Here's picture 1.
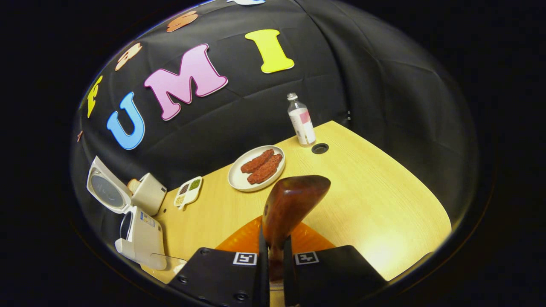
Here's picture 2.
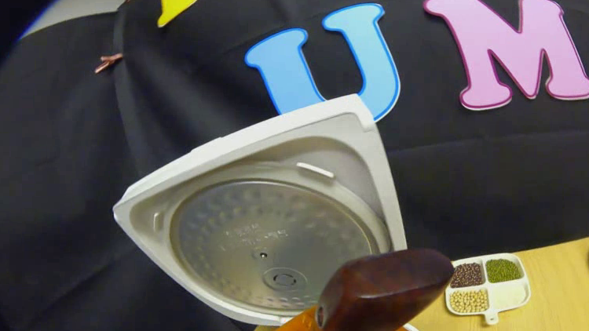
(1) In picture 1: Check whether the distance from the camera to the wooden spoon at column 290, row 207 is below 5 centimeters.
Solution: no
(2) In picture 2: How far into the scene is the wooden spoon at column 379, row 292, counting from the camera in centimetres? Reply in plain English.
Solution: Its depth is about 5.4 centimeters.
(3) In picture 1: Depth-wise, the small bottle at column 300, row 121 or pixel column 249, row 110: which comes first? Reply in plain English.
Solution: The small bottle at column 300, row 121 is closest.
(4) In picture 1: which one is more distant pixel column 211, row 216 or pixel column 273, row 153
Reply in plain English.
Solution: Pixel column 273, row 153 is further.
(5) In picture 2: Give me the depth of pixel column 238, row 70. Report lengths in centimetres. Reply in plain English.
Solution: The camera is 56.0 centimeters from pixel column 238, row 70.
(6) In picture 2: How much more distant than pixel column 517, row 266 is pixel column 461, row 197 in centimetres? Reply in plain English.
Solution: 15.2 centimeters farther.
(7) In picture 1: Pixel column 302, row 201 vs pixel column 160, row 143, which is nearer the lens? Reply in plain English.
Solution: That's pixel column 302, row 201.
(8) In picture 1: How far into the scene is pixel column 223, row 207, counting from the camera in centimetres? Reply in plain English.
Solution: 36.4 centimeters from the camera.
